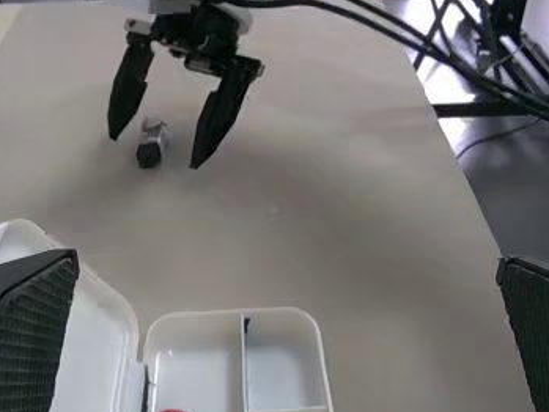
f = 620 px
Prompt: I want to know how far the surface at (x=180, y=275) is from the surface at (x=354, y=129). Measure in centimeters. Answer in a sentence.
Response: Between the surface at (x=180, y=275) and the surface at (x=354, y=129), the distance is 18.6 cm.

Prompt: How far does the camera sit from the surface at (x=241, y=231) (centimeters)? Answer in a sentence.
Response: The surface at (x=241, y=231) appears at a camera distance of 37.7 cm.

Prompt: Range to the surface at (x=70, y=202) (centimeters)? Answer in a sentence.
Response: Measured from the camera, the surface at (x=70, y=202) is 40.4 cm away.

Prompt: Relative to the camera, is the surface at (x=354, y=129) nearer than the surface at (x=216, y=25)?
Response: No

Prompt: What's the range from the camera to the surface at (x=180, y=275) (centimeters)? Answer in a sentence.
Response: Looking through the camera, the surface at (x=180, y=275) is about 34.9 cm away.

Prompt: Camera distance of the surface at (x=329, y=87) (centimeters)? Answer in a sentence.
Response: In this image, the depth of the surface at (x=329, y=87) is roughly 51.4 cm.

